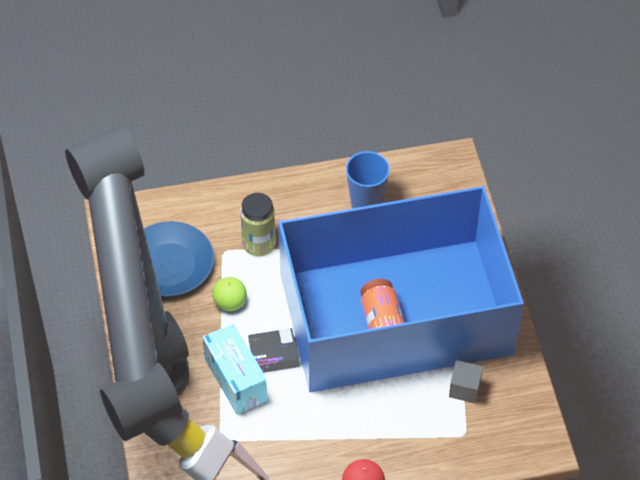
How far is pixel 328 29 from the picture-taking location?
4.505m

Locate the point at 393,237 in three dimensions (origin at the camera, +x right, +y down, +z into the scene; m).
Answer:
(0.136, -0.005, 3.318)

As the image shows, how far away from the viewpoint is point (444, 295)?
3317 mm

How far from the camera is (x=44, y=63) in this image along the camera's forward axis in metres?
4.437

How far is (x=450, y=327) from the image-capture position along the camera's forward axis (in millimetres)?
3121

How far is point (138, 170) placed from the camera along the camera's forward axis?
2.838 metres

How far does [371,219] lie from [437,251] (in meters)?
0.183

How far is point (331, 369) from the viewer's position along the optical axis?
3.150m

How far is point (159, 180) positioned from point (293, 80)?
43.9 centimetres

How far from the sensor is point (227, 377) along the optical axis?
312.9 centimetres

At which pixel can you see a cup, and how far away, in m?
(367, 178), 3.420 m

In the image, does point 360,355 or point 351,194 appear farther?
point 351,194

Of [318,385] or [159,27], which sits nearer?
[318,385]

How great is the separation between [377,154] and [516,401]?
53.7cm

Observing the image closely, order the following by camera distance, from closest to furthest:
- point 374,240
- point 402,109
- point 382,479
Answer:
point 382,479 → point 374,240 → point 402,109

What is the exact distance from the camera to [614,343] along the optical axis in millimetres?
3975

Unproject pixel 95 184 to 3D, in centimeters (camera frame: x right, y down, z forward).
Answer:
(-35.1, -8.7, 281.0)

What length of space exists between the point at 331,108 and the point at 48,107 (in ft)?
2.251

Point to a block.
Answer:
[465,382]
